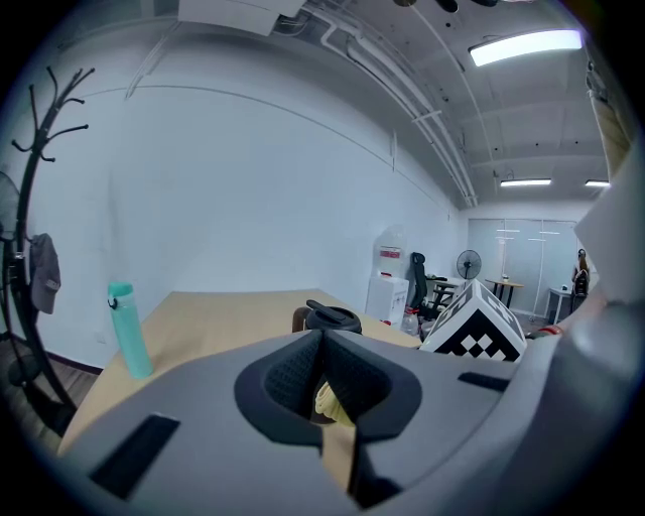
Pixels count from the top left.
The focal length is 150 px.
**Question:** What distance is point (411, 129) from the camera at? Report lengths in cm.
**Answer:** 201.8cm.

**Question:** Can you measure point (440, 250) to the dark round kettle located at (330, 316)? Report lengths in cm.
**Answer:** 352.9cm.

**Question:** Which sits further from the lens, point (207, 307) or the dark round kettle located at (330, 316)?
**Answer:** Point (207, 307).

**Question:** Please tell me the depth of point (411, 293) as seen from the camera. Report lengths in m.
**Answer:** 2.129m.

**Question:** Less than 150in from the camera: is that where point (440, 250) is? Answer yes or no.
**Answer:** Yes.

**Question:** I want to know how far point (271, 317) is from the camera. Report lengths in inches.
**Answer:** 25.9in.

